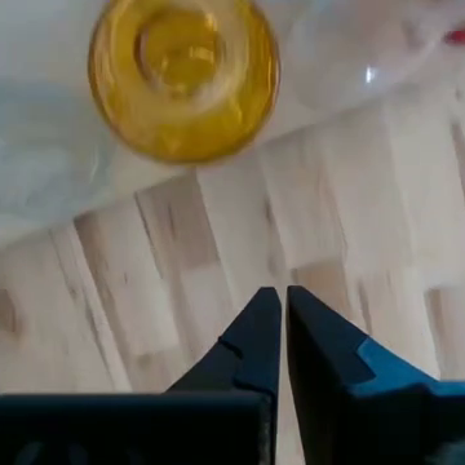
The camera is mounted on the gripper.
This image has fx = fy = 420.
- Advance the TCP 3.8 cm along its approach direction: would it remain short of the yellow vase @ (x=184, y=66)?
- yep
